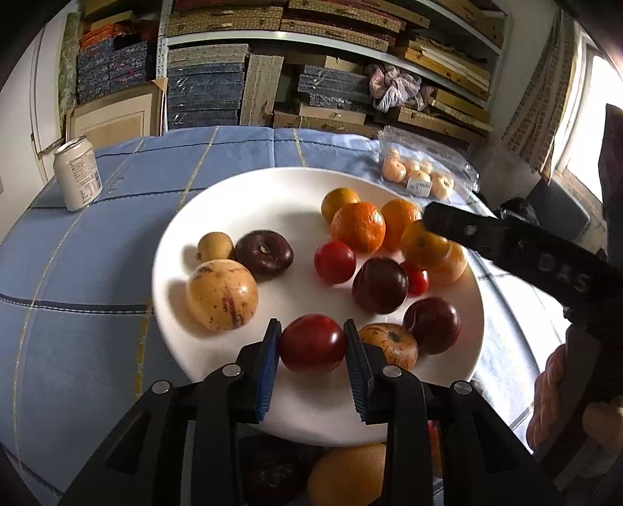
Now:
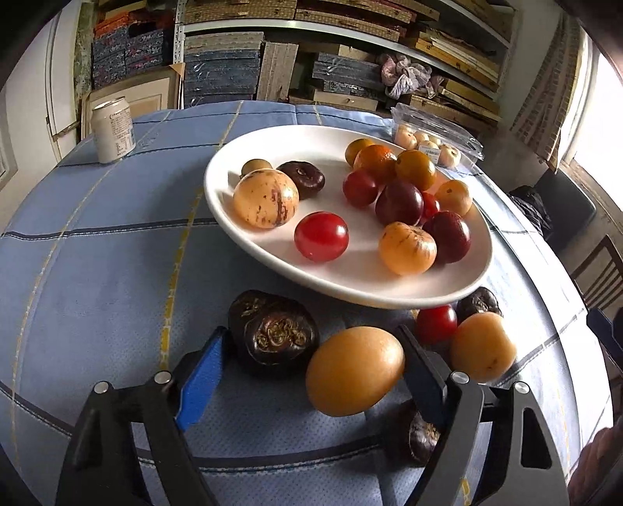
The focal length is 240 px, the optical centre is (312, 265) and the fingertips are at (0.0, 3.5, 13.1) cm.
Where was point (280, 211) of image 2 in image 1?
[235, 320]
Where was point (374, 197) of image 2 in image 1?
[351, 274]
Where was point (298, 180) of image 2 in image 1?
[260, 262]
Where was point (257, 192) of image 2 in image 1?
[206, 301]
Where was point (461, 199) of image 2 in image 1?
[455, 264]
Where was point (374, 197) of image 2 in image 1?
[351, 273]
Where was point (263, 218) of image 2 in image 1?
[216, 327]
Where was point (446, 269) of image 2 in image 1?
[430, 361]
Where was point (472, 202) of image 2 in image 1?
[467, 263]
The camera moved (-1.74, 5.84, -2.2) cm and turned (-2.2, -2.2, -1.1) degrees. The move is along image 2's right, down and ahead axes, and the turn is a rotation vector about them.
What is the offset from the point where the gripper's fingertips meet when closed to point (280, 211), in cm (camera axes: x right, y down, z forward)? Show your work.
Same point in image 1: (235, 320)
Lens distortion: small
Without the rotation = (235, 320) rotated by (2.2, 2.2, 1.1) degrees = (245, 308)
Parallax in y = 308 - 211 = 97 px
Pixels from centre = 308 - 265 = 43 px
Depth = (focal length * move down - pixels from centre * move ahead) / parallax = (240 * 5.84 - 43 * (-2.2)) / 97 = (1401.6 - (-94.6)) / 97 = 1496.2 / 97 = 15.4 cm
Right of the camera = (x - centre x) * depth / focal length = (280 - 312) * 15.4 / 240 = -2.1 cm
Down from the camera = (y - centre y) * depth / focal length = (211 - 265) * 15.4 / 240 = -3.5 cm
From the fingertips = (right, down, depth) - fingertips = (-2.1, -3.5, 15.4) - (0.0, 3.5, 13.1) = (-2.1, -7.0, 2.3) cm
Between the fingers? no
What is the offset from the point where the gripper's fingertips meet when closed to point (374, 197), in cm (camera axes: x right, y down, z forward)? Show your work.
Same point in image 1: (351, 274)
Lens distortion: small
Without the rotation = (351, 274) rotated by (2.2, 2.2, 1.1) degrees = (360, 266)
Parallax in y = 266 - 197 = 69 px
Pixels from centre = 266 - 265 = 1 px
Depth = (focal length * move down - pixels from centre * move ahead) / parallax = (240 * 5.84 - 1 * (-2.2)) / 69 = (1401.6 - (-2.2)) / 69 = 1403.8 / 69 = 20.3 cm
Right of the camera: about 5.5 cm
Down from the camera: about -6.0 cm
From the fingertips = (right, down, depth) - fingertips = (5.5, -6.0, 20.3) - (0.0, 3.5, 13.1) = (5.5, -9.5, 7.2) cm
Between the fingers? no
